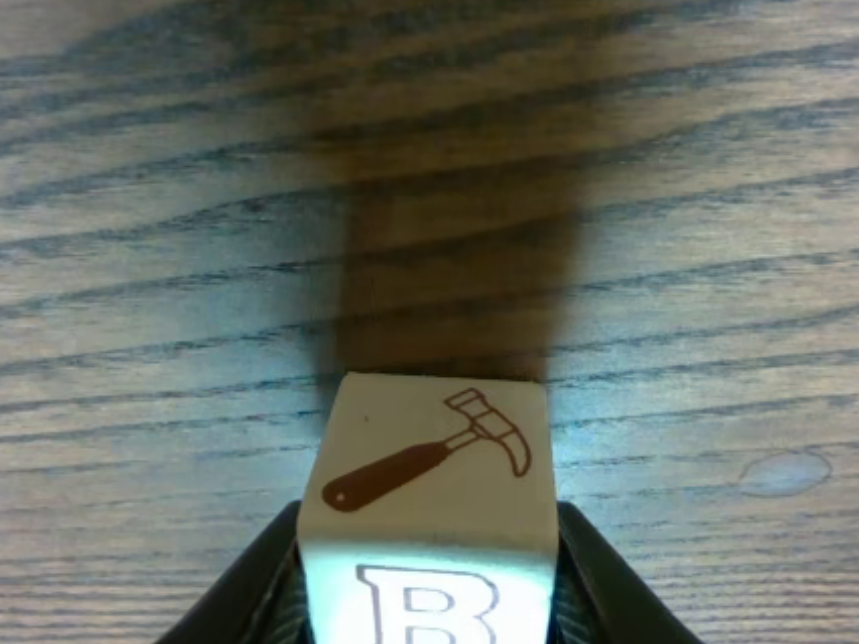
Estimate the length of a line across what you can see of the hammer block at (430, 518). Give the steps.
Actual span ≈ 3.1 cm
Edges: (299, 518), (555, 518)
Apparent span = 555 - 299 = 256 px
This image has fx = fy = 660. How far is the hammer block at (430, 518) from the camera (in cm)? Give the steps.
Distance from the camera = focal length * actual span / apparent span = 660 * 3.1 / 256 = 8.0 cm
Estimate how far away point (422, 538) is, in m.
0.078
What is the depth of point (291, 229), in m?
0.087
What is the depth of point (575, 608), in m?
0.072
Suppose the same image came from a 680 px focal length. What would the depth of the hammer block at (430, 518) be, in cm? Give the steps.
Distance from the camera = focal length * actual span / apparent span = 680 * 3.1 / 256 = 8.2 cm
